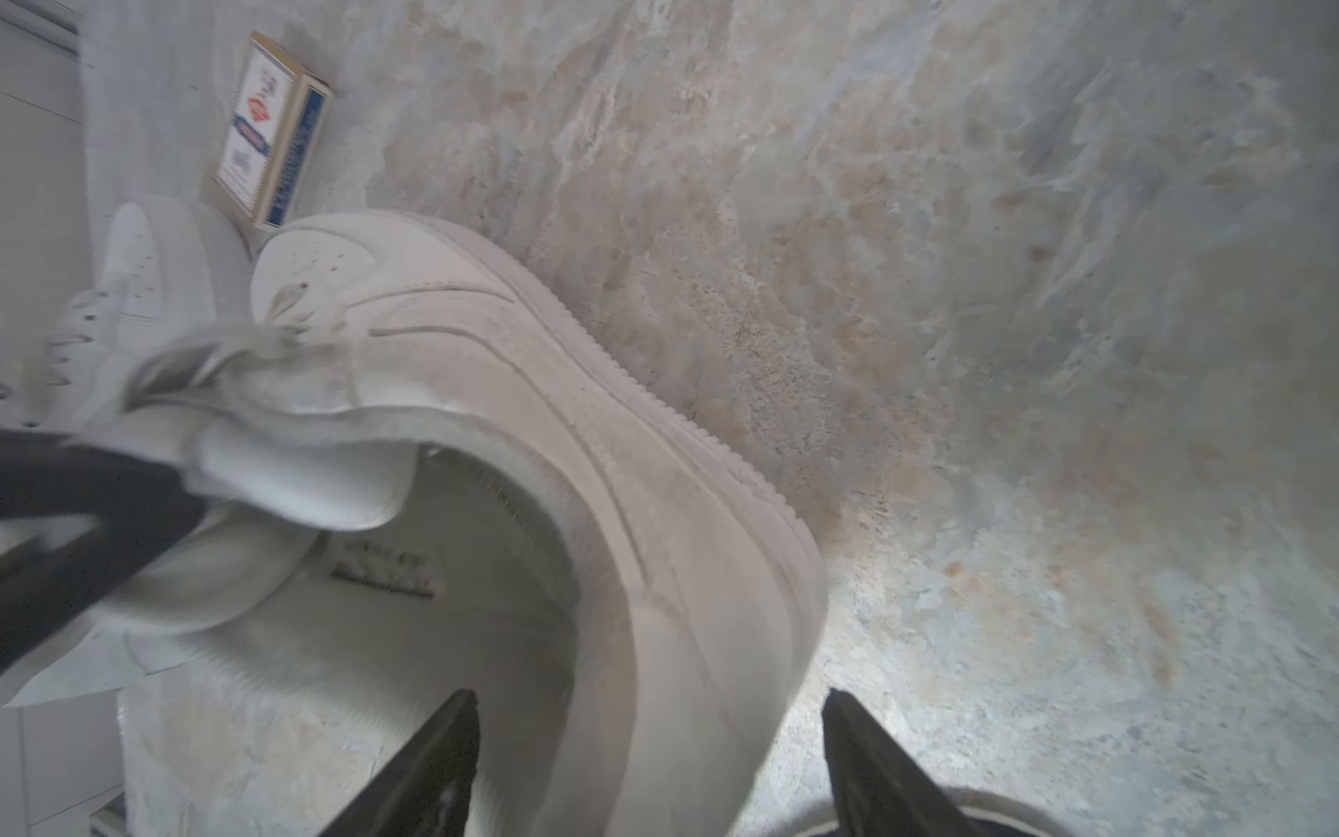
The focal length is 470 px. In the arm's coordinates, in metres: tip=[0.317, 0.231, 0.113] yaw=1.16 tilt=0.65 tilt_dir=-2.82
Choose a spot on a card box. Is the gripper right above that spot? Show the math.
Card box: at (272, 148)
Going straight down, the gripper lands at: (763, 588)
Error right in the image ≈ -0.280 m
Error up in the image ≈ 0.211 m
Image right, in the arm's axes = (cos(yaw), sin(yaw)) = (cos(1.16), sin(1.16)) = (0.399, 0.917)
Image up, in the arm's axes = (-sin(yaw), cos(yaw)) = (-0.917, 0.399)
Move = error right × image right + error up × image up = -0.280 × (0.399, 0.917) + 0.211 × (-0.917, 0.399) = (-0.305, -0.173) m
New position = tip + move = (0.317, 0.231) + (-0.305, -0.173) = (0.012, 0.058) m
Distance to move = √((-0.305)² + (-0.173)²) = 0.351 m
Lined up (within 0.02 m)? 0.351 ≥ 0.02, so no
